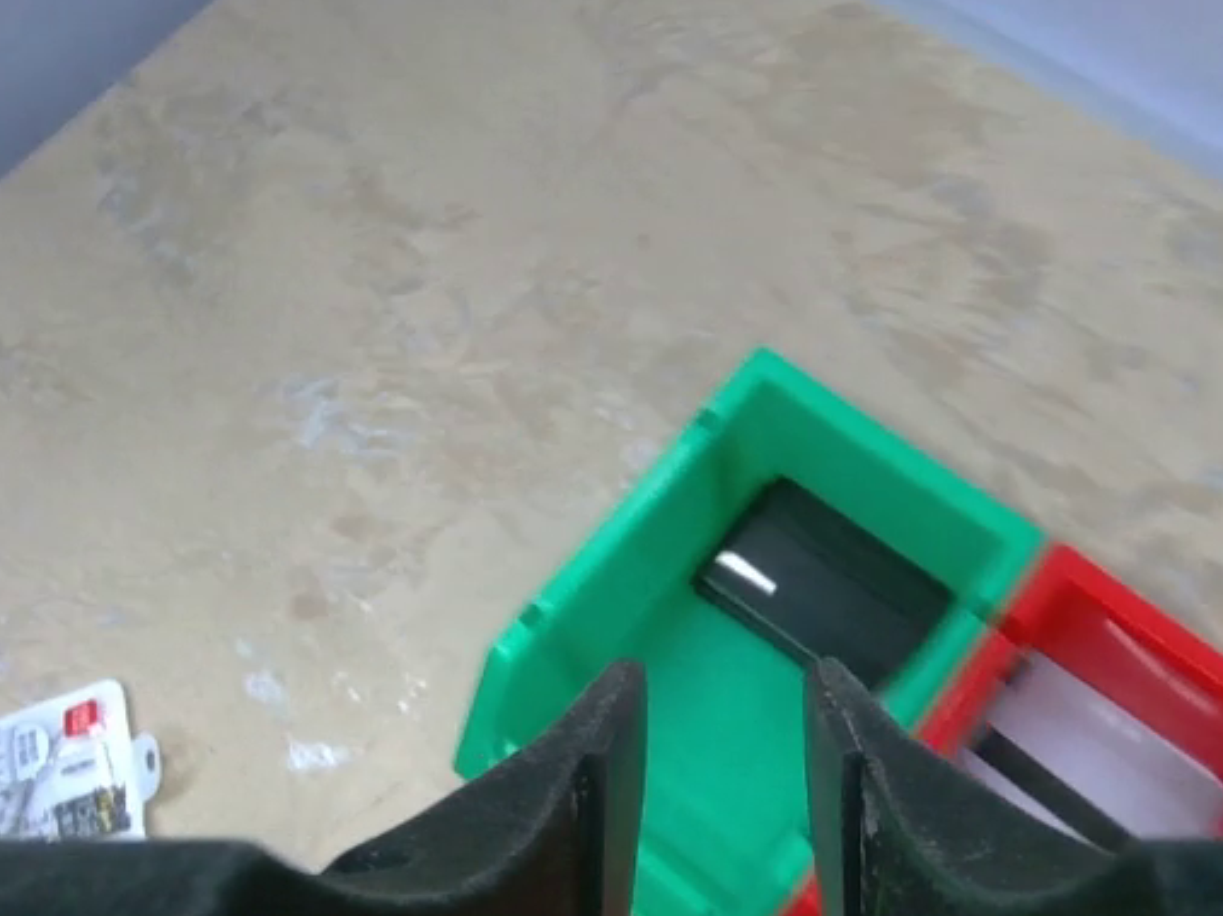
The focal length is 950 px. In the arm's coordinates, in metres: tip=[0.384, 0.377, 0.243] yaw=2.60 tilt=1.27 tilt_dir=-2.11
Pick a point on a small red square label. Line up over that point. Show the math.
Small red square label: at (83, 716)
Going straight down, the gripper lands at: (742, 838)
Error right in the image ≈ -0.259 m
Error up in the image ≈ 0.046 m
Image right, in the arm's axes = (cos(yaw), sin(yaw)) = (cos(2.60), sin(2.60)) = (-0.857, 0.516)
Image up, in the arm's axes = (-sin(yaw), cos(yaw)) = (-0.516, -0.857)
Move = error right × image right + error up × image up = -0.259 × (-0.857, 0.516) + 0.046 × (-0.516, -0.857) = (0.198, -0.173) m
Target = tip + move = (0.384, 0.377) + (0.198, -0.173) = (0.582, 0.204) m
Distance to move = √(0.198² + (-0.173)²) = 0.263 m
Lined up to begin with (within 0.02 m)? 0.263 ≥ 0.02, so no
